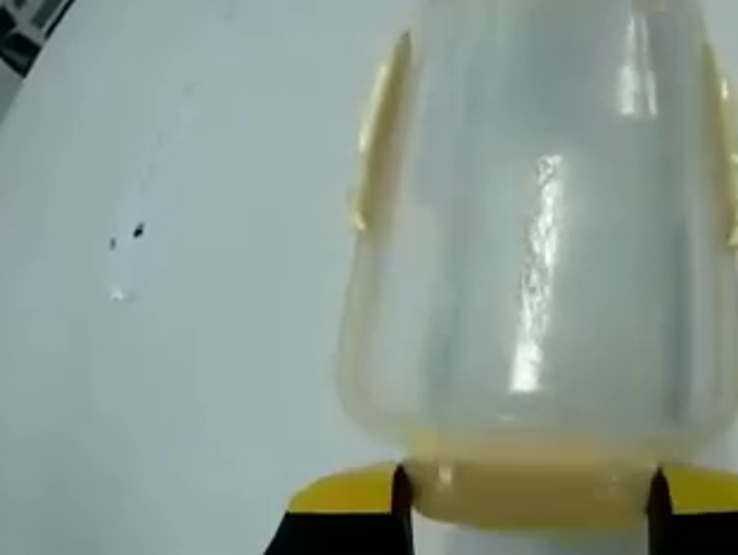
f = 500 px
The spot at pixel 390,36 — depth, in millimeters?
Looks like 312 millimeters.
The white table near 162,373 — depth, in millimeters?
Looks like 303 millimeters.
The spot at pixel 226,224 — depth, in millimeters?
Looks like 315 millimeters.
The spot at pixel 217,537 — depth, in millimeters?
Looks like 252 millimeters.
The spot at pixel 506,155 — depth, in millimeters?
Looks like 204 millimeters.
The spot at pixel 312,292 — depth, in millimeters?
Looks like 269 millimeters.
